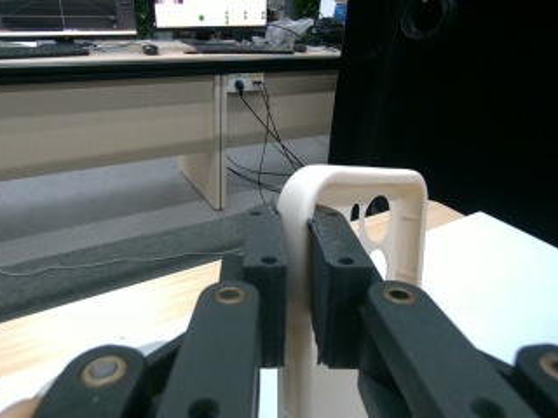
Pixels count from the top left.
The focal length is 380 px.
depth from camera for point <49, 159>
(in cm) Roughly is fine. about 143 cm
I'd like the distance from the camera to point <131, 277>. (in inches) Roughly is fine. about 57 in
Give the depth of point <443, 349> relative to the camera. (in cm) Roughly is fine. about 6 cm
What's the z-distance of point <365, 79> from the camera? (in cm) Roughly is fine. about 141 cm
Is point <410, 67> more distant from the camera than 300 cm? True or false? false
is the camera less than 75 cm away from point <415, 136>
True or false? false
